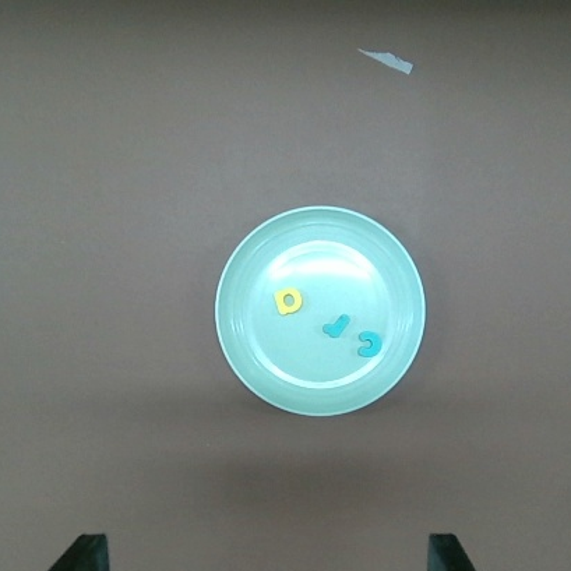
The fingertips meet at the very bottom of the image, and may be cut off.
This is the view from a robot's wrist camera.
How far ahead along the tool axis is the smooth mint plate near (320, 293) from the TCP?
Approx. 371 millimetres.
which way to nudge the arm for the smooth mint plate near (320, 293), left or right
Right.
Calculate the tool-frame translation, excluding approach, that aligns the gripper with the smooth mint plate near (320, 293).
Right 25 millimetres and up 76 millimetres.
